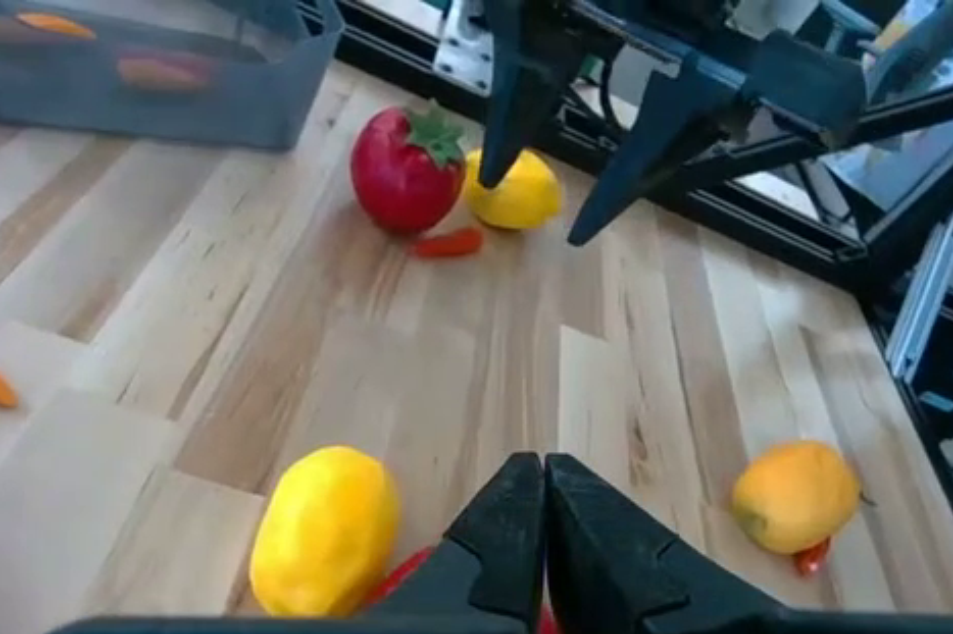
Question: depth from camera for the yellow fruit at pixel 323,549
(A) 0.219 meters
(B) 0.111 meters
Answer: A

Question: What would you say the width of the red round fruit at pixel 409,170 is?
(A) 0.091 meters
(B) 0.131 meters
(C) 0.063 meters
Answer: C

